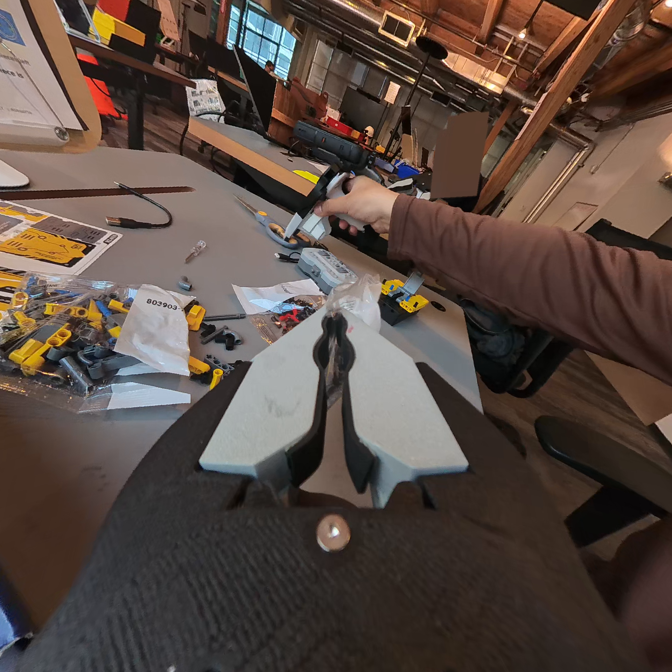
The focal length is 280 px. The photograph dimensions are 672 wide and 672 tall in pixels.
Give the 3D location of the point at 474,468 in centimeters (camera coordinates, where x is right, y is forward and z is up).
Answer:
(3.2, 6.4, -3.0)

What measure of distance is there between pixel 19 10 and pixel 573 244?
2.052 ft

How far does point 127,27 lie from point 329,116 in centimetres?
359.6

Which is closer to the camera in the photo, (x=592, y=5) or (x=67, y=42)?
(x=67, y=42)

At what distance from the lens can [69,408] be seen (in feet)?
0.56

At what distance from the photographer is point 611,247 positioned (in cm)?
32.4

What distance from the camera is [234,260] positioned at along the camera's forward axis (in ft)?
1.30

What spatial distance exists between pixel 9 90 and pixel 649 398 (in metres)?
4.14

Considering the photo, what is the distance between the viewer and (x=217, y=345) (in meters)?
0.26

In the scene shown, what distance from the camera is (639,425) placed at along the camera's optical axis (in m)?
2.40

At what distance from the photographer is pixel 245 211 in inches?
21.85

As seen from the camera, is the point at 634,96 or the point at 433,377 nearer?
the point at 433,377

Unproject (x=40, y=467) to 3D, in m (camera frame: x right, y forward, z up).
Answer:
(-0.156, 0.149, -0.069)

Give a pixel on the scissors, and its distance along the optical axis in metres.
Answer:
[280,229], 0.526 metres

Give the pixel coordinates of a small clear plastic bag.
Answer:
(354,298)

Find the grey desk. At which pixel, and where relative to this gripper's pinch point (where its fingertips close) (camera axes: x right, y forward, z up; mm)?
[203, 225], offset (-205, 286, 157)

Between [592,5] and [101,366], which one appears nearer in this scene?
[101,366]

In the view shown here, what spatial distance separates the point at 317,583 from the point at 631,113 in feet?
24.77

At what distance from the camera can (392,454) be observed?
2.63 inches

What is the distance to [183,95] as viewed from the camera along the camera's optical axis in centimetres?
389.2
